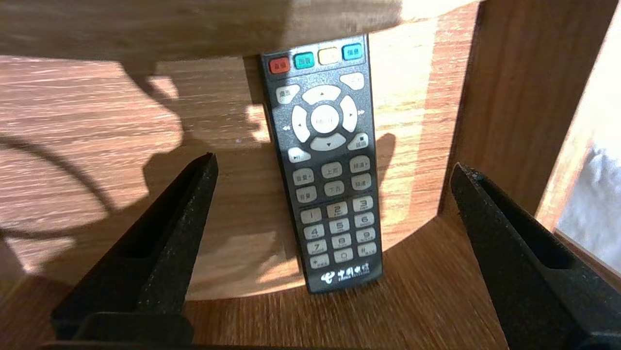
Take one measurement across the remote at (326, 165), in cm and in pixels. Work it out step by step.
Real size ≈ 4.8 cm
Edges: (281, 171), (375, 159)
Size in the image = √((375 − 281)² + (171 − 159)²) = 95 px
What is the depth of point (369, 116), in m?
0.152
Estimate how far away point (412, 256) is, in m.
0.205
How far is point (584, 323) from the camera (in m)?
0.063
